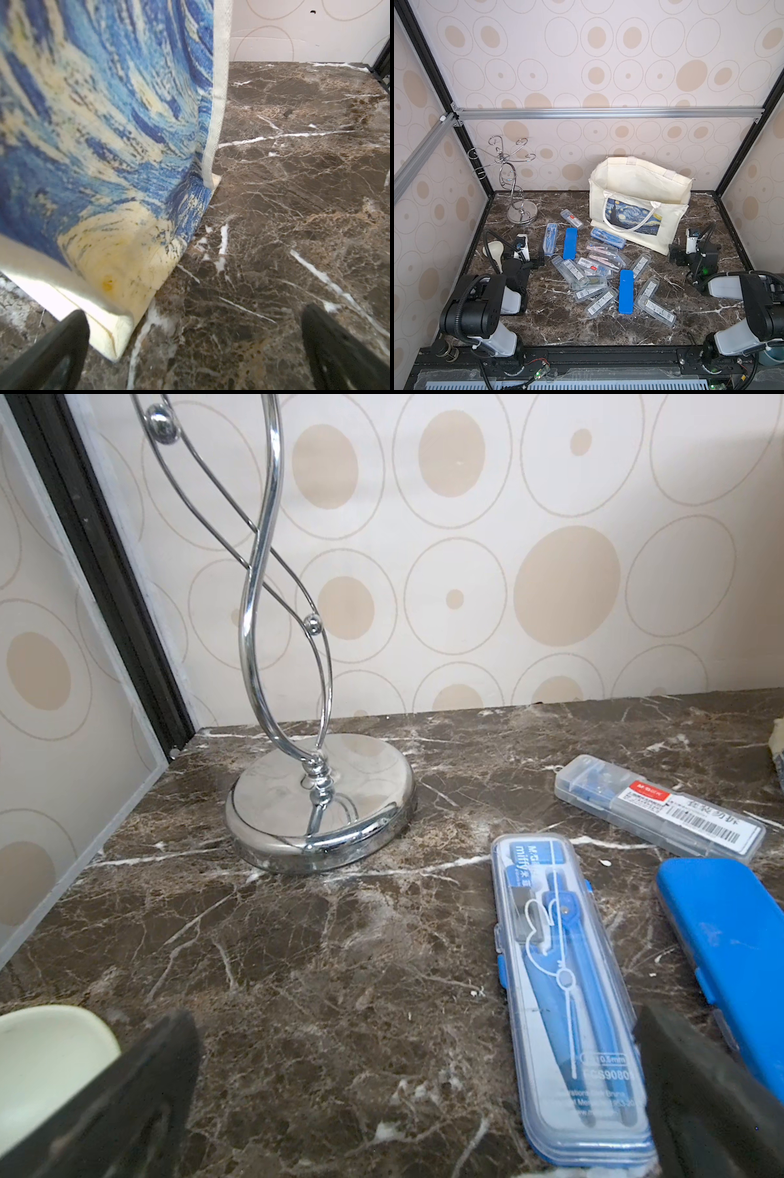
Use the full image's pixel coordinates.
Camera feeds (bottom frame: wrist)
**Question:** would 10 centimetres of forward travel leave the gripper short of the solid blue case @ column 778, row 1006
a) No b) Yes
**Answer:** a

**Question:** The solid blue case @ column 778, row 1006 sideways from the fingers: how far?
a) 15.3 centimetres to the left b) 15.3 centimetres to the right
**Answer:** b

